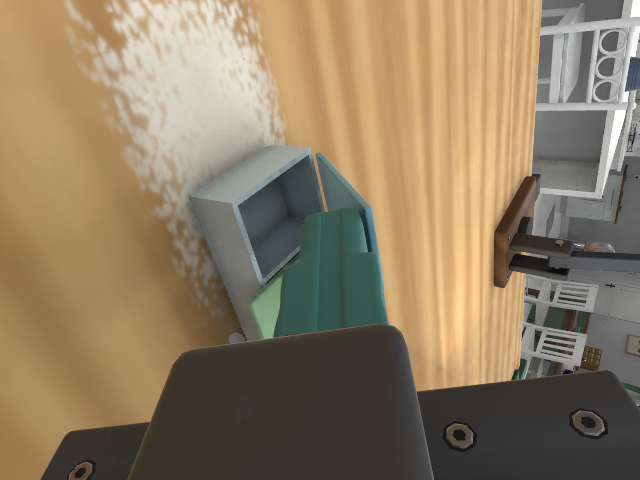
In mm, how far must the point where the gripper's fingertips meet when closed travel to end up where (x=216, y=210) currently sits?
50

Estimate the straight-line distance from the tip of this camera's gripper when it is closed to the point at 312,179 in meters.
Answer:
0.052

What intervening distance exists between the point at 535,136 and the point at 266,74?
2967 millimetres

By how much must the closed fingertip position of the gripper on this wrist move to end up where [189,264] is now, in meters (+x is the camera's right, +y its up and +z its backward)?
(-0.061, -0.009, -0.024)

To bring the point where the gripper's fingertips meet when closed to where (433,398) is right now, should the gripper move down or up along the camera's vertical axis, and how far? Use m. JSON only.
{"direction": "down", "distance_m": 0.024}

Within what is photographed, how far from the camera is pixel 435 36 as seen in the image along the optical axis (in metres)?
0.342

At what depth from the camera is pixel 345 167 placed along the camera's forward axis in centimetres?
26.7

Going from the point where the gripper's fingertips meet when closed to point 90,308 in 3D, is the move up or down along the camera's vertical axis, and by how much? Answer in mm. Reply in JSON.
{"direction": "down", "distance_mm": 23}

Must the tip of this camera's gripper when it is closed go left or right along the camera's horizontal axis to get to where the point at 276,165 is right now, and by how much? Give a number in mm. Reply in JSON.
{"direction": "left", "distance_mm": 25}

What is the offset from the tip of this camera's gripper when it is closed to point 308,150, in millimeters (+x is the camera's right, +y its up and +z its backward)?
(-11, 41, -35)

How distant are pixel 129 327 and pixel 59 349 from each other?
2.5 centimetres

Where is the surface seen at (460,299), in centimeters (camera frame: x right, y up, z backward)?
(16.9, -7.2, -52.0)

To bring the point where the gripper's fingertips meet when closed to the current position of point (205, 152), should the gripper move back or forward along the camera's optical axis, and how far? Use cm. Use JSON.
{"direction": "forward", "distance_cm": 2.0}

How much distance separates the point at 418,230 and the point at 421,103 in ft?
0.350

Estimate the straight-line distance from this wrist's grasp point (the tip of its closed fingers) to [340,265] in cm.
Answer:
3.8

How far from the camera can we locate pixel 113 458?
0.237ft

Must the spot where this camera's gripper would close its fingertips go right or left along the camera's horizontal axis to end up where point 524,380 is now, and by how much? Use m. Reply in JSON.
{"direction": "right", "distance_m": 0.026}

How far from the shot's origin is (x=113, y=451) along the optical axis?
0.241ft

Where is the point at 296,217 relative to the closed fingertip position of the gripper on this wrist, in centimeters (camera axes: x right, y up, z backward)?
(-1.8, 1.3, -6.4)

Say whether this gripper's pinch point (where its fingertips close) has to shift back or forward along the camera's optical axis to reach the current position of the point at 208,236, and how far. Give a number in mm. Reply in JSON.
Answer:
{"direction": "forward", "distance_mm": 25}
